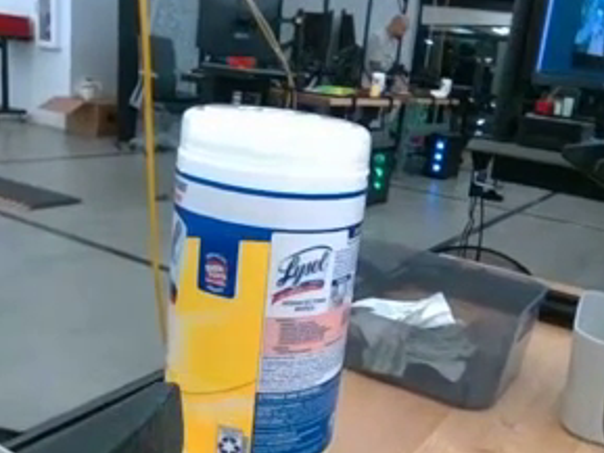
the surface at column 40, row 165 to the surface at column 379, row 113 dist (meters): 2.34
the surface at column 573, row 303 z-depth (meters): 0.75
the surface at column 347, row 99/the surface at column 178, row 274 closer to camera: surface at column 178, row 274
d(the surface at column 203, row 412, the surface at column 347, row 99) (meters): 4.24
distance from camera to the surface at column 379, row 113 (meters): 4.77
